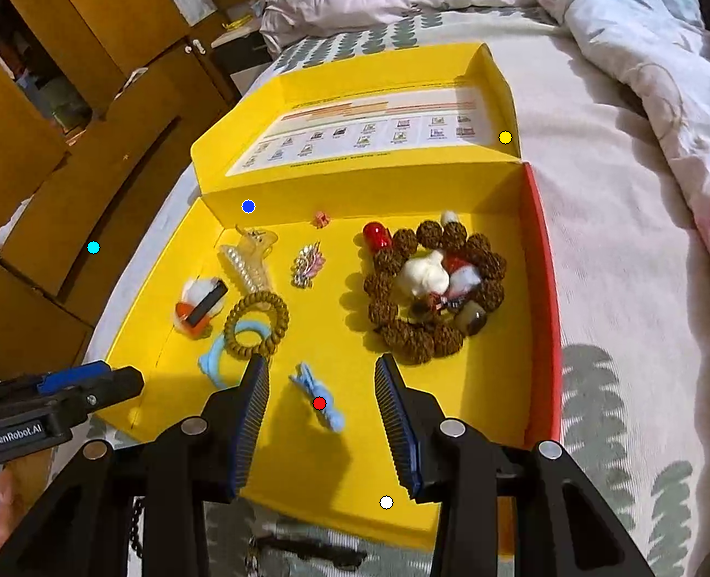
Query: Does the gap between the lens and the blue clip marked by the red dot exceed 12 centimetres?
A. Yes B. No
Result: A. Yes
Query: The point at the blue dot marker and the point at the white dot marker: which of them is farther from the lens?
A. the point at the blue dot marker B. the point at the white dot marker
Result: A. the point at the blue dot marker
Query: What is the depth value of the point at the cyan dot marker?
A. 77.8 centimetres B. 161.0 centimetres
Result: A. 77.8 centimetres
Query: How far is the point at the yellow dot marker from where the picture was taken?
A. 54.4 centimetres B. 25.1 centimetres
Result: B. 25.1 centimetres
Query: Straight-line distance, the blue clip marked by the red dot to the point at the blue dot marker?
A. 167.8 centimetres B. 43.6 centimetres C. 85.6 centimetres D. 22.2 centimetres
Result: D. 22.2 centimetres
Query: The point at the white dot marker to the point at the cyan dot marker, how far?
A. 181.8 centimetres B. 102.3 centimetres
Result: B. 102.3 centimetres
